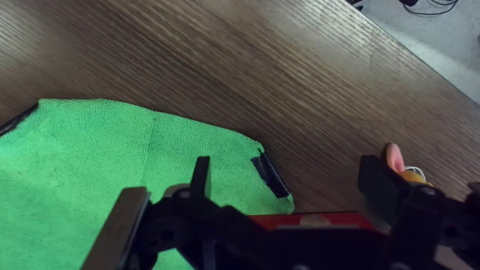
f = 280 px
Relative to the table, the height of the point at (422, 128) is 0 centimeters.
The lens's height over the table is 24 centimeters.
